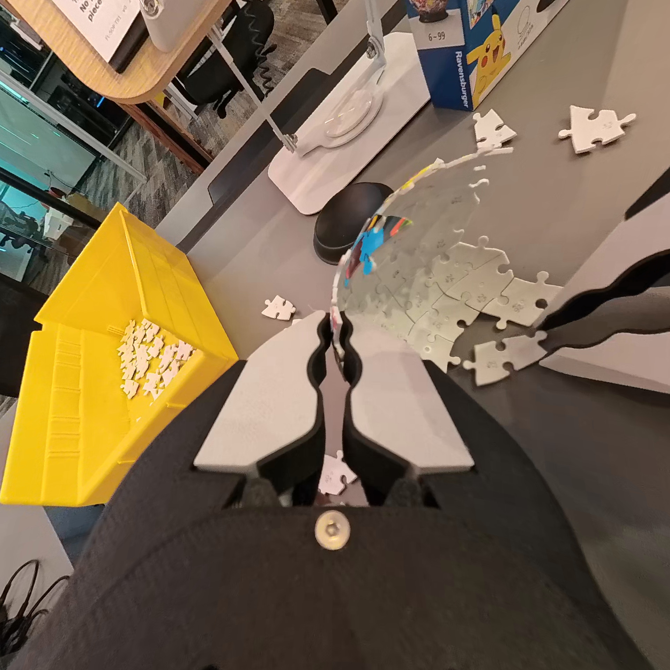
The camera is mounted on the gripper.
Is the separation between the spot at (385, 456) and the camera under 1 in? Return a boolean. false
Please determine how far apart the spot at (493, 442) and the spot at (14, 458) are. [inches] 15.7 in
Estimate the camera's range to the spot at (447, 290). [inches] 7.2 in
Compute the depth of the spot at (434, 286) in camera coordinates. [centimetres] 18.4 cm
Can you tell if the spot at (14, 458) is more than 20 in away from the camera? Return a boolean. false
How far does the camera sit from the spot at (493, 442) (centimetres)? 6.8 cm
